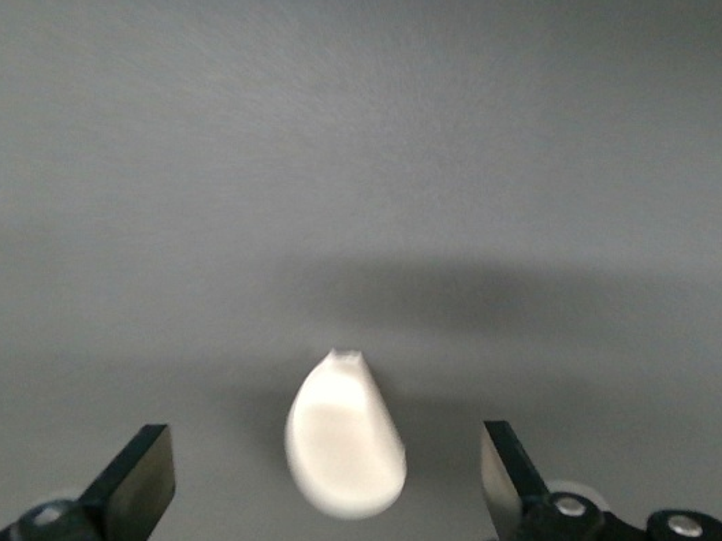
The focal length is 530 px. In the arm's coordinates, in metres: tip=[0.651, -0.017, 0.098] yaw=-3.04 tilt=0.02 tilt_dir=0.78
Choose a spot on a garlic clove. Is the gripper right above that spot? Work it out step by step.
Garlic clove: at (345, 440)
Where the gripper would land: (342, 378)
Gap right in the picture: about 0.001 m
Gap up in the picture: about -0.025 m
Picture right, in the arm's axes = (cos(yaw), sin(yaw)) = (cos(-3.04), sin(-3.04)) = (-0.995, -0.101)
Picture up, in the arm's axes = (-sin(yaw), cos(yaw)) = (0.101, -0.995)
Move = gap right * picture right + gap up * picture up = 0.001 * (-0.995, -0.101) + (-0.025) * (0.101, -0.995) = (-0.004, 0.025) m
Target = tip + move = (0.651, -0.017) + (-0.004, 0.025) = (0.647, 0.008) m
Length of the move = sqrt((-0.004)^2 + 0.025^2) = 0.025 m
Lined up (within 0.02 m)? 0.025 >= 0.02, so no
